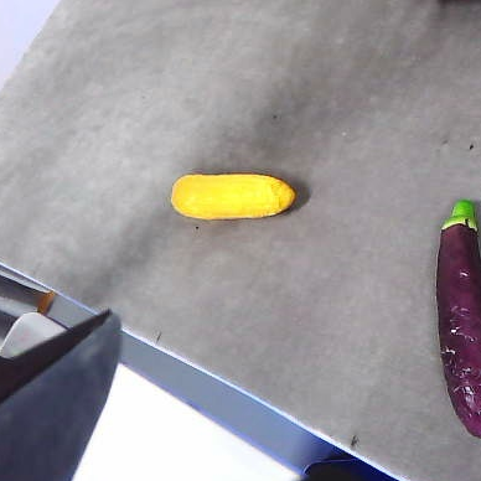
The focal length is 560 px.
The span of the corn cob from edge to edge is 4 centimetres.
Of the two, the eggplant and the counter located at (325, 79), the one nearest the camera is the eggplant.
The 3D distance between the eggplant located at (474, 320) and the counter comes to 30 centimetres.
The corn cob has a depth from the camera of 50 centimetres.
